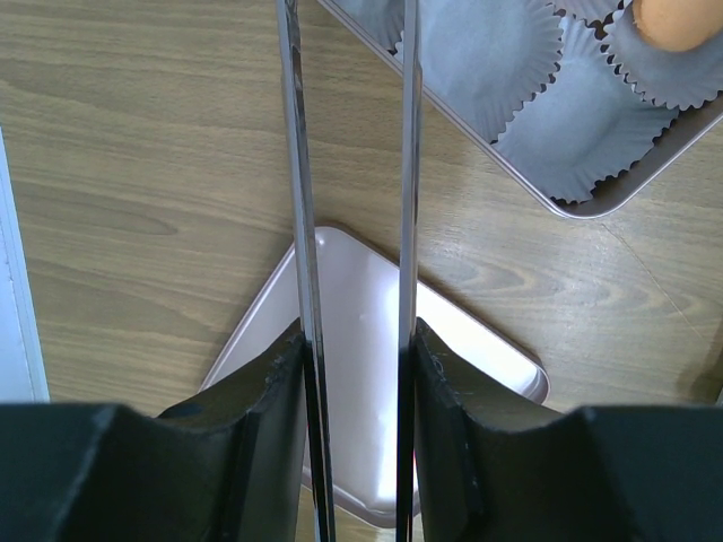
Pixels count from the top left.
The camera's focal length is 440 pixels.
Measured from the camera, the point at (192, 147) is 256 mm away.
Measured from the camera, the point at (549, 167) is 222 mm away.
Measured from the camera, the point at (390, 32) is 201 mm away.
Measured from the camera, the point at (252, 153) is 253 mm away.
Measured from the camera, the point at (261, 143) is 250 mm away.
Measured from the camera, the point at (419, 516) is 332 mm away.
